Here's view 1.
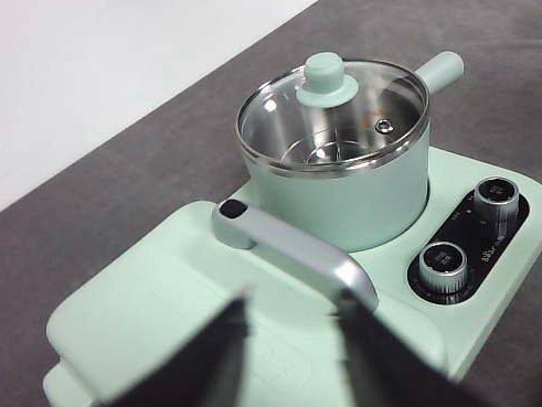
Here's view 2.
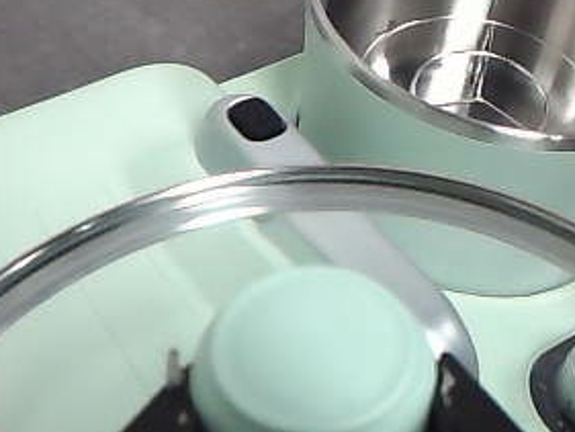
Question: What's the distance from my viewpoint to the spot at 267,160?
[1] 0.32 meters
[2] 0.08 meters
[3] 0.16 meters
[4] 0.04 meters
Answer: [1]

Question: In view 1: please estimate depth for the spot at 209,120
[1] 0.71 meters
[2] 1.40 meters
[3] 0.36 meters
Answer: [1]

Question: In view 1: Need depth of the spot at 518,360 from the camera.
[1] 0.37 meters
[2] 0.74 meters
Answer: [1]

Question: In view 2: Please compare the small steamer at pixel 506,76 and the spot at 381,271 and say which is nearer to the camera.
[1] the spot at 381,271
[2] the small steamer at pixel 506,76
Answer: [1]

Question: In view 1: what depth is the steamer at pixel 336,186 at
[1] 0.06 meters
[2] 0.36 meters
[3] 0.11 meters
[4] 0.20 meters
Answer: [2]

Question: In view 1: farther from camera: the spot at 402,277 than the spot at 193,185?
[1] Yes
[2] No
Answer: [2]

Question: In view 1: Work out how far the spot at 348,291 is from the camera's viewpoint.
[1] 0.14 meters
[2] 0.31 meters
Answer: [2]

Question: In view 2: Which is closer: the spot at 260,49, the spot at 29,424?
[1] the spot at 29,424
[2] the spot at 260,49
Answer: [1]

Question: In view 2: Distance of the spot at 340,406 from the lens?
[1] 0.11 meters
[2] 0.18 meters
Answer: [1]

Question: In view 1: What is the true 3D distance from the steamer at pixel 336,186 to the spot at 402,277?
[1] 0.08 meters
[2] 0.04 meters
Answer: [1]

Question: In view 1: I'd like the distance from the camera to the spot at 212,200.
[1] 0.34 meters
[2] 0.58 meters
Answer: [2]

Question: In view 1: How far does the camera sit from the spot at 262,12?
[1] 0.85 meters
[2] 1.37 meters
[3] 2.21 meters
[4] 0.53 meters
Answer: [1]

